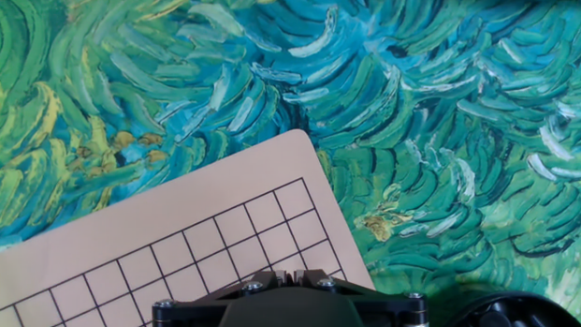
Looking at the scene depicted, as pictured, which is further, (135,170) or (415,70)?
(415,70)

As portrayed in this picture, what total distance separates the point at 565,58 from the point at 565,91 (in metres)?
0.027

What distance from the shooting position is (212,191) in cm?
29.2

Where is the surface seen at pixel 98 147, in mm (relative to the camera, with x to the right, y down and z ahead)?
(-128, -11, 285)

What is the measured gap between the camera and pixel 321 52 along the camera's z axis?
311 mm

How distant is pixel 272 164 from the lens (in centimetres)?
29.9

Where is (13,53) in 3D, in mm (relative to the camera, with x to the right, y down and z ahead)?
(-184, -73, 282)

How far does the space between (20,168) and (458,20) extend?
1.083ft

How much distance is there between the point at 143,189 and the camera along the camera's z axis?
287 mm

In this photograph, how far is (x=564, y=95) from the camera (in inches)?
13.12

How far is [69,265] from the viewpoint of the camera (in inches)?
10.89

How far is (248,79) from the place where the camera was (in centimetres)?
30.2

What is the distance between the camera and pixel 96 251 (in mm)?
280

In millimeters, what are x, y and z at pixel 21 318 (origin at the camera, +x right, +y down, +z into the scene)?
(-173, 99, 270)

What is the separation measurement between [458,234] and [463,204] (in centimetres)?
2.3

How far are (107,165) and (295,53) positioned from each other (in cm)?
15.2

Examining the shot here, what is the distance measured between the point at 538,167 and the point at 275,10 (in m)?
0.232

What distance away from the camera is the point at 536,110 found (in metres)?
0.329

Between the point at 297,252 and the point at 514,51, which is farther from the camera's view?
the point at 514,51

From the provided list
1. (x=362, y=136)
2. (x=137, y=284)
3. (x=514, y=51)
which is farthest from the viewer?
(x=514, y=51)

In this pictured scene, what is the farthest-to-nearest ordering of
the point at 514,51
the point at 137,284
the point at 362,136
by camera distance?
1. the point at 514,51
2. the point at 362,136
3. the point at 137,284

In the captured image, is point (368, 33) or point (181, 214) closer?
point (181, 214)

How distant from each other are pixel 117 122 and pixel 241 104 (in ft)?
0.278
